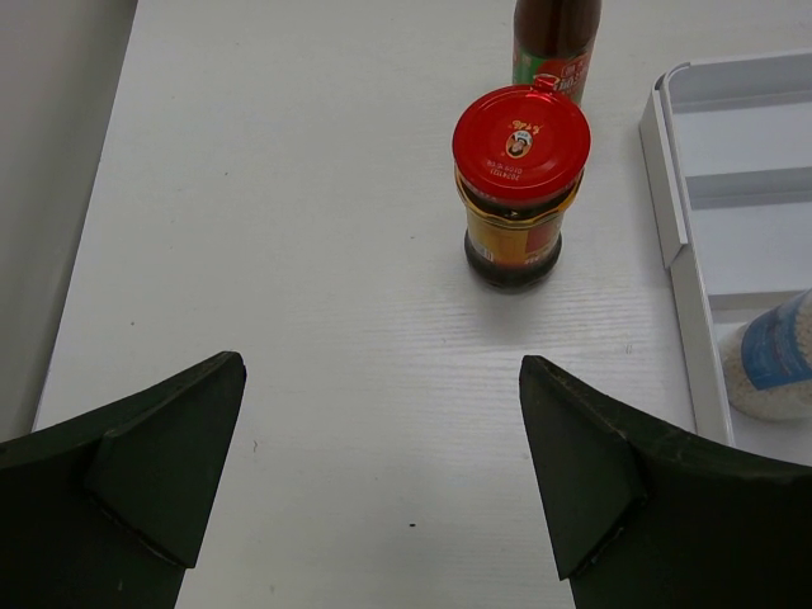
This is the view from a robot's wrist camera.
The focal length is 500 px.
<question>In the real world, how wide is the red-lidded jar seen at 520,146? Answer in cm. Just the number.</question>
<answer>6.0</answer>
<question>need distance the red-lidded jar seen at 520,146 to the white ridged tray seen at 726,126
Answer in cm. Just the number.</question>
<answer>22.4</answer>
<question>In this picture, how far from the camera is the red-lidded jar seen at 520,146? Answer in cm. Just the number.</question>
<answer>23.7</answer>
<question>How far into the scene is the white ridged tray seen at 726,126, counting from the camera? Answer in cm. Just the number.</question>
<answer>35.8</answer>
